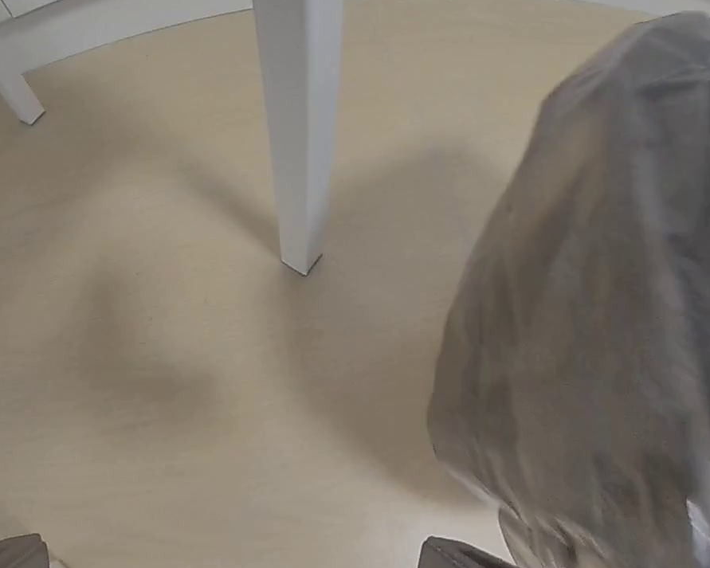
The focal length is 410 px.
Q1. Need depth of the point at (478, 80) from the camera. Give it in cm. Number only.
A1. 45.2

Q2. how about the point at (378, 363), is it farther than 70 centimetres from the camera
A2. No.

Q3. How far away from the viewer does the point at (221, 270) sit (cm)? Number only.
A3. 32.8

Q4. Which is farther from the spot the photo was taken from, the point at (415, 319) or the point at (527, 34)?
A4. point at (527, 34)

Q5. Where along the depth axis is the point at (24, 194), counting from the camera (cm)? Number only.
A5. 33.5

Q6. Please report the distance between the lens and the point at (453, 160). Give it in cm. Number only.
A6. 40.3

